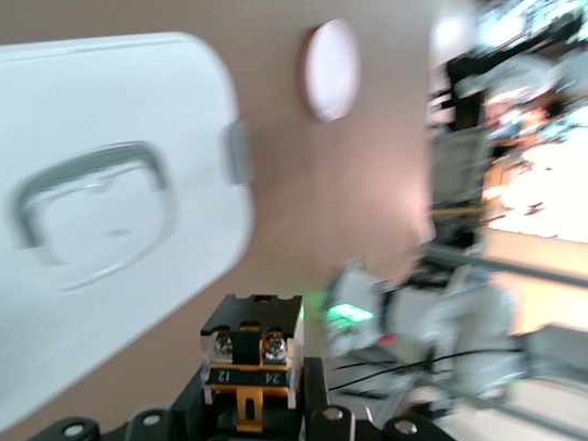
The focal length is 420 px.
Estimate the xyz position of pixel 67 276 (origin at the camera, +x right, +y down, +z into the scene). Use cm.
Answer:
(-16.6, 4.1, 30.5)

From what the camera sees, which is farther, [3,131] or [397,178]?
[397,178]

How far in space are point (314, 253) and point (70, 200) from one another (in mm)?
672

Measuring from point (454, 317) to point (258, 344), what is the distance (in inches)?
34.23

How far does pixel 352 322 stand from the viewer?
0.998 m

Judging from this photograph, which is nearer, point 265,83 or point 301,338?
point 301,338

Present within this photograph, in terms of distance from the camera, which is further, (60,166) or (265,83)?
(265,83)

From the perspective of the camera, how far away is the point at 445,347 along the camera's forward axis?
0.955 m

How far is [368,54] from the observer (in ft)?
3.291

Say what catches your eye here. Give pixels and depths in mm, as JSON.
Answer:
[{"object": "pink plate", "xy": [329, 67], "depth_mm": 844}, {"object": "box lid", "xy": [77, 218], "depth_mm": 306}, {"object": "orange switch", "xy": [251, 366], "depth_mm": 128}]

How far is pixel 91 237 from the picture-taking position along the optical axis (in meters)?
0.317

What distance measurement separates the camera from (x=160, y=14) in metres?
0.506

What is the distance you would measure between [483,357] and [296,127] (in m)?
0.611

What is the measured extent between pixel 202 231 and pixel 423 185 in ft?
4.134

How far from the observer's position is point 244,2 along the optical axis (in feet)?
2.044

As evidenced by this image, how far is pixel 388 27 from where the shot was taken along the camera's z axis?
3.527ft

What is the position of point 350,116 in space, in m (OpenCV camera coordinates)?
(0.130, -0.239, 0.975)

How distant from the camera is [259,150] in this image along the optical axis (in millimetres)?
709
